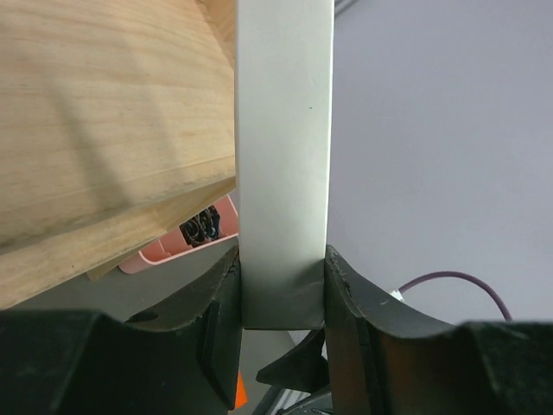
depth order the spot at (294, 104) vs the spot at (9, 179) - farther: The spot at (9, 179).
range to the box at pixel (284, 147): 0.11m.
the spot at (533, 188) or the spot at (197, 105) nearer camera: The spot at (197, 105).
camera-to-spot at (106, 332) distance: 0.04m.
